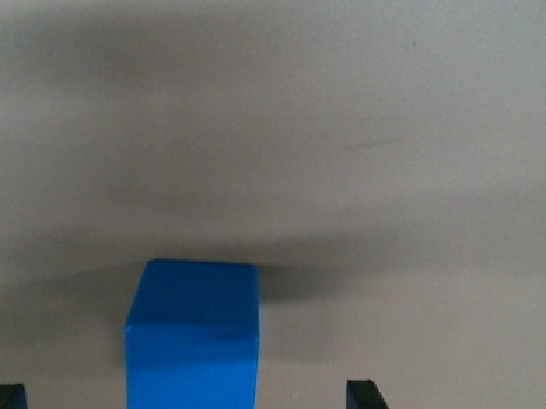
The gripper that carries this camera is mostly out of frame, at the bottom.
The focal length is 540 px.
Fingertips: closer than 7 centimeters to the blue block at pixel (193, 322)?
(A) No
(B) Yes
B
